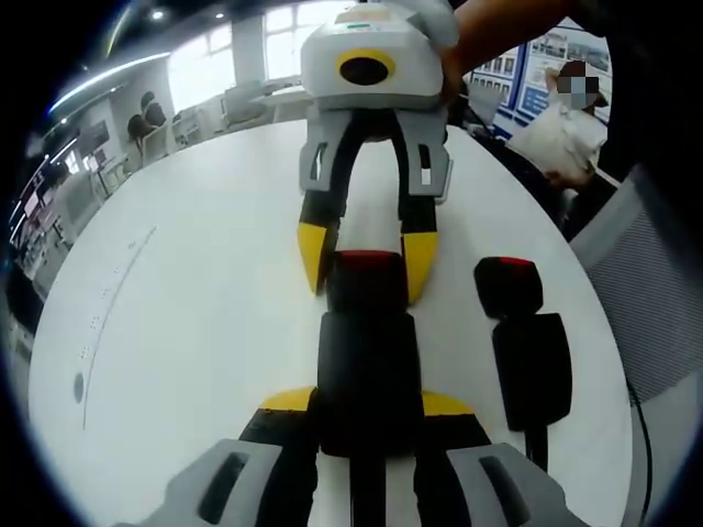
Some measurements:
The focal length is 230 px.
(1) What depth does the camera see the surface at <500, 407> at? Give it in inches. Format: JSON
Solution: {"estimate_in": 5}
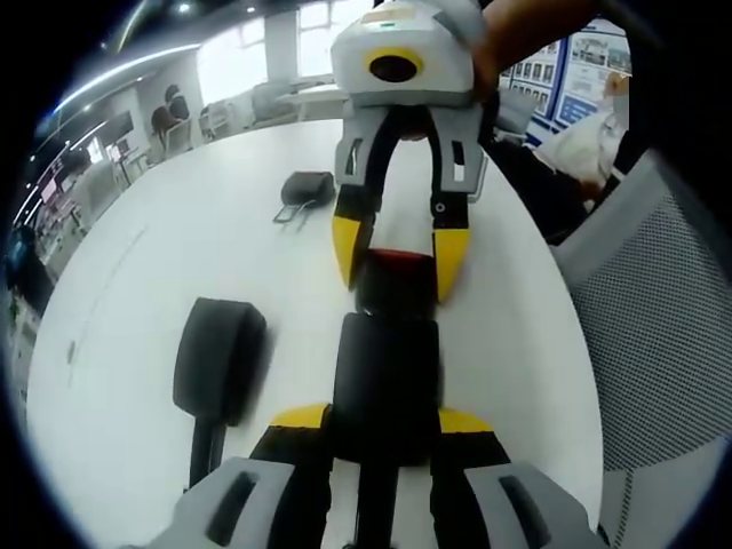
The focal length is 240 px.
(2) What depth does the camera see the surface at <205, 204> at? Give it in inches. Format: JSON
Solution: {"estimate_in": 10}
